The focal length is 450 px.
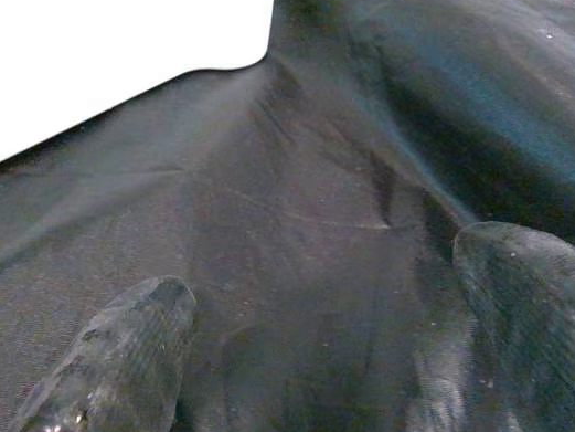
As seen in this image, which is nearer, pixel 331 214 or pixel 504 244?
pixel 504 244

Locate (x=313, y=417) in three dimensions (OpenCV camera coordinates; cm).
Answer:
(0.7, 5.6, 12.5)

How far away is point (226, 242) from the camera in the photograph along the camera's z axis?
154mm

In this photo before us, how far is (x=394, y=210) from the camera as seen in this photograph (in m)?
0.181

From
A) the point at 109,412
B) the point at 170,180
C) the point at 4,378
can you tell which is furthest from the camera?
the point at 170,180

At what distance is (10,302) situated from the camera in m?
0.123

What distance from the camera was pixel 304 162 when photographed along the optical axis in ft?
0.614

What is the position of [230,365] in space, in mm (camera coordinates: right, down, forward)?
(-17, 44, 132)

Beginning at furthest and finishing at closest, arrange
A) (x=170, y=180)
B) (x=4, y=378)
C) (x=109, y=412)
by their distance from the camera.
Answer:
1. (x=170, y=180)
2. (x=4, y=378)
3. (x=109, y=412)

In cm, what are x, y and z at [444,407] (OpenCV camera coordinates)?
(4.4, 5.4, 12.7)

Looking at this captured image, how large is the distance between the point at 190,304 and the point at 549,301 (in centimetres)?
6.8

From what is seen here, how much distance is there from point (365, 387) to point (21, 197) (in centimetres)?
12.6

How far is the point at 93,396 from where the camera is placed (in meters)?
0.062

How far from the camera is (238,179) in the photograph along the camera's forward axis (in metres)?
0.172

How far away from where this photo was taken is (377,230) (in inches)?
6.91

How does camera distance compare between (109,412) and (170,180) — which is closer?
(109,412)

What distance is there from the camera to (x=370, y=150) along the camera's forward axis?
196 millimetres

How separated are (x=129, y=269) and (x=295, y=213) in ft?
0.212

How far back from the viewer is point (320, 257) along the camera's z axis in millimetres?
157

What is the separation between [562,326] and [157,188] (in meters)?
0.134

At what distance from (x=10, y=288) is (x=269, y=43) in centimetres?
17.4

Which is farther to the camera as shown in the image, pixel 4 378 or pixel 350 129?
pixel 350 129

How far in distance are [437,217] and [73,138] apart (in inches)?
5.50
